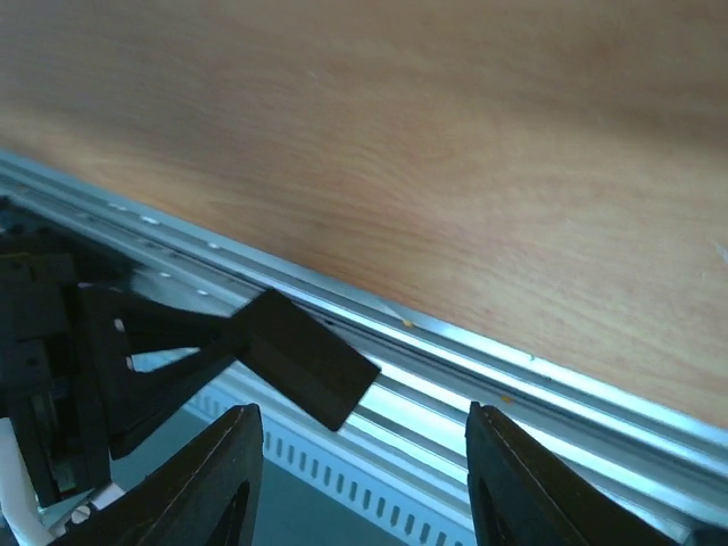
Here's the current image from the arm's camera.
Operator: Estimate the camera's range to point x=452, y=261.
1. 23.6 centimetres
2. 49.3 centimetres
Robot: 1.
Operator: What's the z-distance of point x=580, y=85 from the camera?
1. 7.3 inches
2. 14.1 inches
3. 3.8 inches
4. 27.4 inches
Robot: 1.
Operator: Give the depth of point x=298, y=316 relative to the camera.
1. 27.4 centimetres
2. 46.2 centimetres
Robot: 1.
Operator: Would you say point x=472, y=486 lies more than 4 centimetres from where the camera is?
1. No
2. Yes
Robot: 2.
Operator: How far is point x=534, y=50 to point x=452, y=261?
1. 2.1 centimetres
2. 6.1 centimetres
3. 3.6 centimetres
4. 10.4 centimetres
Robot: 4.
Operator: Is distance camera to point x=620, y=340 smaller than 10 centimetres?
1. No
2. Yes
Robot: 1.
